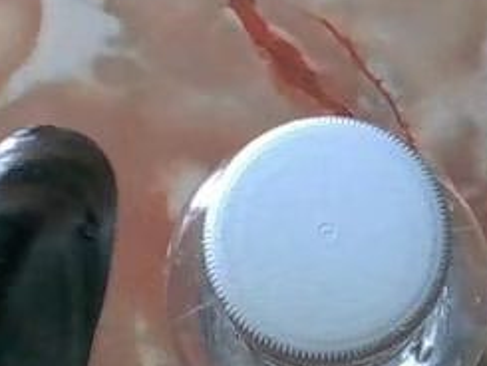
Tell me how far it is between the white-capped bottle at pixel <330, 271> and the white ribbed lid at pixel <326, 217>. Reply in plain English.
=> distance from the white-capped bottle at pixel <330, 271> to the white ribbed lid at pixel <326, 217> is roughly 0.6 cm
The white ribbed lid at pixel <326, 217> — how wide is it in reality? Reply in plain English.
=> The width across the white ribbed lid at pixel <326, 217> works out to 2.7 cm.
